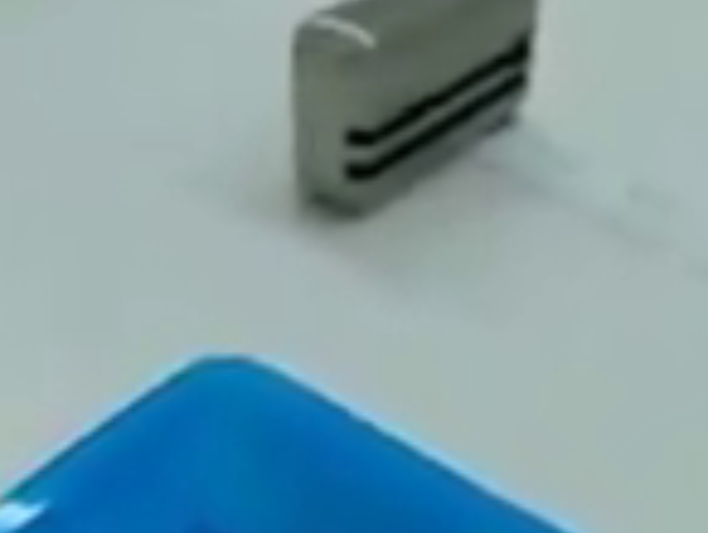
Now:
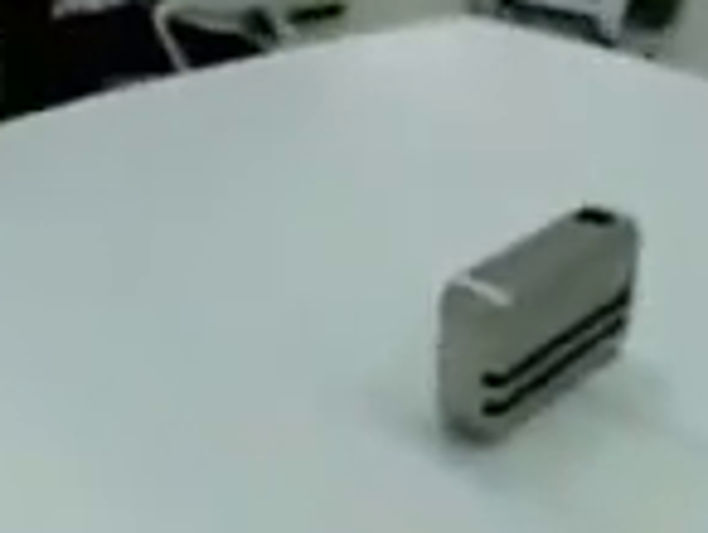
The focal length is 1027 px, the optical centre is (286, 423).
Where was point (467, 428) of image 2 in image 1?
[332, 198]
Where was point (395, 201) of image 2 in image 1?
out of view
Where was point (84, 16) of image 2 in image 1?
out of view
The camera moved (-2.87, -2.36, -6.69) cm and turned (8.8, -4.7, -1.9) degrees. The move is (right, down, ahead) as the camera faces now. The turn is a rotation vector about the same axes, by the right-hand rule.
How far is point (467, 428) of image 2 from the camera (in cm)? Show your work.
In image 1: (332, 198)
Lens distortion: small
With the camera's turn undone = (332, 198) rotated by (-8.8, 4.7, 1.9) degrees = (420, 361)
Parallax in y = 361 - 428 = -67 px
Pixels from centre = 361 - 423 = -62 px
Depth = (focal length * move down - pixels from centre * move ahead) / parallax = (1027 * (-2.36) - (-62) * (-6.69)) / (-67) = (-2423.72 - 414.78) / (-67) = -2838.5 / (-67) = 42.4 cm
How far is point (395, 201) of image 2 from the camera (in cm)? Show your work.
In image 1: out of view, so can't triangulate
Depth: about 62.9 cm
